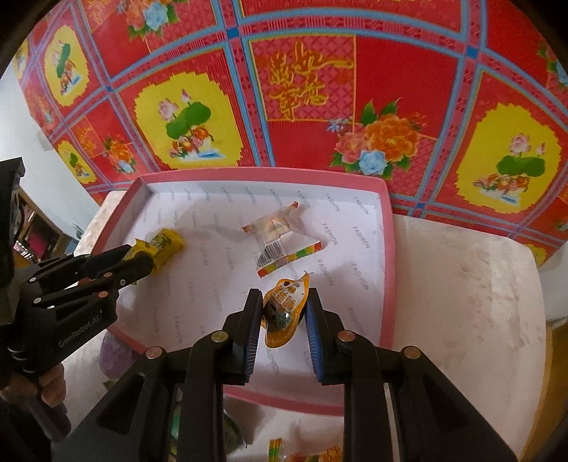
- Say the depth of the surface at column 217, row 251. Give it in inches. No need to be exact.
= 7
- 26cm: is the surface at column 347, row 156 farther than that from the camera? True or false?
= False
